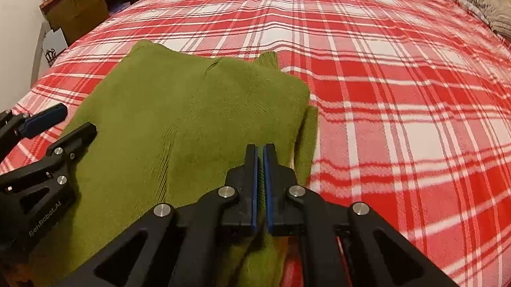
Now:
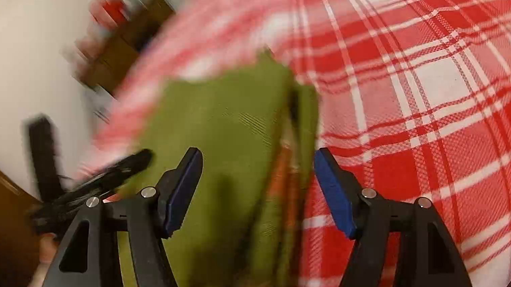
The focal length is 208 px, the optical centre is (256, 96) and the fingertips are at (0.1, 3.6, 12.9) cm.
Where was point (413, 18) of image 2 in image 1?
[408, 79]
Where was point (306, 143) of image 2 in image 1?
[305, 164]
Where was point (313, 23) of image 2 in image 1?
[315, 49]
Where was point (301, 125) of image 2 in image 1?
[302, 146]
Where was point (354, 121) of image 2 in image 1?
[346, 153]
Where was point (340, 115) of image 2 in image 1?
[334, 144]
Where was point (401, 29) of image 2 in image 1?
[396, 85]
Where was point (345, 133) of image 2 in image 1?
[337, 162]
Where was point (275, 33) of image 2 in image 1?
[274, 43]
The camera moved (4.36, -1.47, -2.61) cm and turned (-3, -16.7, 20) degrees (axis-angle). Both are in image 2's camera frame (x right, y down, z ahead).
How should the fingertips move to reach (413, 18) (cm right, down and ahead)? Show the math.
Same point in image 1: (408, 79)
Lens distortion: large, but it mostly cancels out here
Without the rotation = (408, 79) rotated by (3, 16.7, -20) degrees = (508, -21)
Disparity in x = 508 − 413 = 95 px
Pixels from centre = 508 − 256 = 252 px
Depth = (focal length × move right − pixels from centre × move ahead) ÷ disparity = (208 × 4.36 − 252 × (-2.61)) ÷ 95 = (906.88 − (-657.72)) ÷ 95 = 1564.6 ÷ 95 = 16.5 cm
Right of the camera ≈ 16.9 cm
Down from the camera ≈ -8.6 cm
Offset = (right, down, depth) − fingertips = (16.9, -8.6, 16.5) − (0.1, 3.6, 12.9) = (16.8, -12.2, 3.6) cm
Between the fingers? no
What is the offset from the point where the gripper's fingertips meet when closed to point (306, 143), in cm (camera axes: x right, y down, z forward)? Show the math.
Same point in image 1: (305, 164)
Lens distortion: small
Without the rotation = (305, 164) rotated by (3, 16.7, -20) degrees = (396, 126)
Disparity in x = 396 − 306 = 90 px
Pixels from centre = 396 − 256 = 140 px
Depth = (focal length × move right − pixels from centre × move ahead) ÷ disparity = (208 × 4.36 − 140 × (-2.61)) ÷ 90 = (906.88 − (-365.4)) ÷ 90 = 1272.28 ÷ 90 = 14.1 cm
Right of the camera ≈ 3.5 cm
Down from the camera ≈ 3.3 cm
Offset = (right, down, depth) − fingertips = (3.5, 3.3, 14.1) − (0.1, 3.6, 12.9) = (3.4, -0.3, 1.2) cm
Between the fingers? maybe
